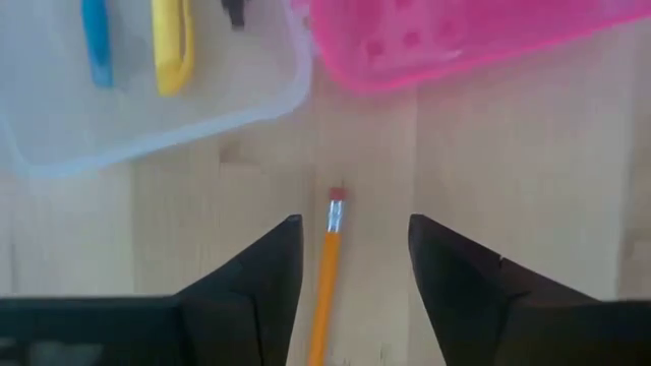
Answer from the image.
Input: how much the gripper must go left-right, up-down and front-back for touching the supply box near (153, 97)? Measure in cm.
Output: 9.3 centimetres to the left; 3.9 centimetres up; 6.5 centimetres forward
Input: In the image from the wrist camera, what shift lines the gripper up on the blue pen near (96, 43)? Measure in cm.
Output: 11.8 centimetres to the left; 6.3 centimetres up
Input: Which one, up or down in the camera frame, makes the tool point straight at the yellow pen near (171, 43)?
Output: Up
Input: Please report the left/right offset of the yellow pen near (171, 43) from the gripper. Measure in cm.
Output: 7.7 centimetres to the left
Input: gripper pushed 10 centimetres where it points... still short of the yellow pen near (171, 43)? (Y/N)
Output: N
